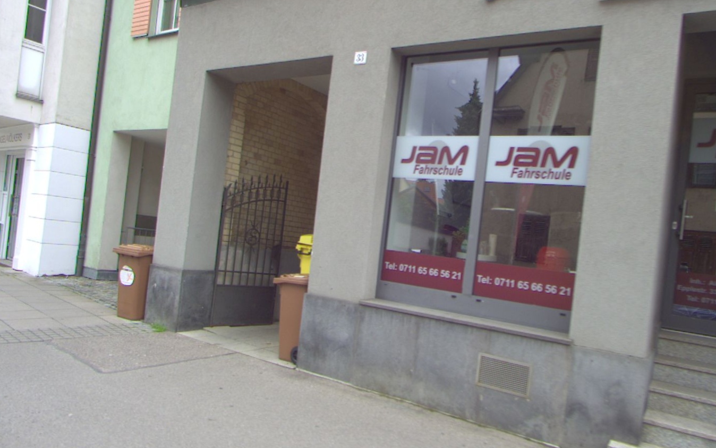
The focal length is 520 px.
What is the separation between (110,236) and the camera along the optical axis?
9941 mm

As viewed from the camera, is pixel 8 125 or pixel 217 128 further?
pixel 8 125

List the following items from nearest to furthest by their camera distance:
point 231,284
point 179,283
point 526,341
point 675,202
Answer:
point 526,341
point 675,202
point 179,283
point 231,284

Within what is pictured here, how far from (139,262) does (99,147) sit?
4175 millimetres

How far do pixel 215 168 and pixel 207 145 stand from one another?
0.30m

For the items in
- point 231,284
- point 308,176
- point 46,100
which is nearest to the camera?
point 231,284

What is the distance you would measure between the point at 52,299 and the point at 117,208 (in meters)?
2.46

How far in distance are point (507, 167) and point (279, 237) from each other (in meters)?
4.53

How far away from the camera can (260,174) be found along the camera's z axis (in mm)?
7844

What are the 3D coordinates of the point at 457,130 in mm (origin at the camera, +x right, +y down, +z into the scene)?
(1349, -1224, 7102)

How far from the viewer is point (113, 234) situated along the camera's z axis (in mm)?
9992

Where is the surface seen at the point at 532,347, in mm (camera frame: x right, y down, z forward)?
(1393, 952, 4065)

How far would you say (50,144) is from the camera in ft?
31.9

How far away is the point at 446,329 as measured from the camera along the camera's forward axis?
448 centimetres

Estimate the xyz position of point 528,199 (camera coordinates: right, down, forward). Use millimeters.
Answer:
(1718, -234, 5167)

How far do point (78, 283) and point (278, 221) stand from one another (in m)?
4.14

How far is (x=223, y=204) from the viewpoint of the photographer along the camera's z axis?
278 inches

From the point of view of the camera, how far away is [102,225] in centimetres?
983

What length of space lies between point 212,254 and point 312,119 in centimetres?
289

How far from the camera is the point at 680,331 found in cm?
461

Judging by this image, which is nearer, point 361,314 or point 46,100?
point 361,314

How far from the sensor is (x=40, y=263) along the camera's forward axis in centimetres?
962

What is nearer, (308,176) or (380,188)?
(380,188)
